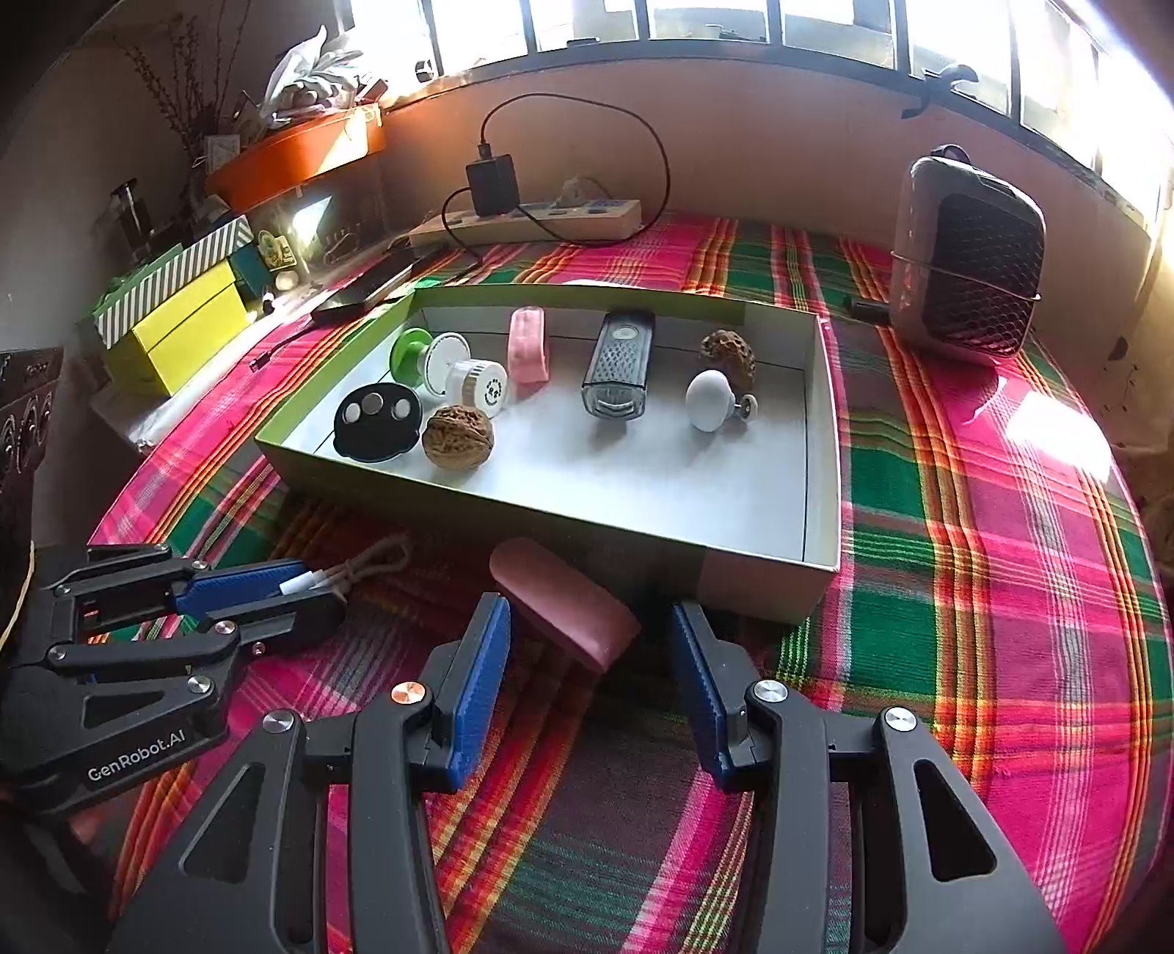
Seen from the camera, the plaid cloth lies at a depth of 113mm.
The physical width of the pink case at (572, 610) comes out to 20mm.
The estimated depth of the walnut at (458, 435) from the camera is 176mm.
